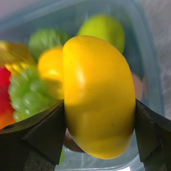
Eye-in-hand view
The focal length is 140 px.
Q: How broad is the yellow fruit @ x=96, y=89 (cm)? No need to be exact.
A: around 6 cm
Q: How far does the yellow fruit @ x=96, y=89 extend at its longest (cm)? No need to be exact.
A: around 11 cm
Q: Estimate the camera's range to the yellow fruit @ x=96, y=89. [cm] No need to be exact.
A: around 11 cm
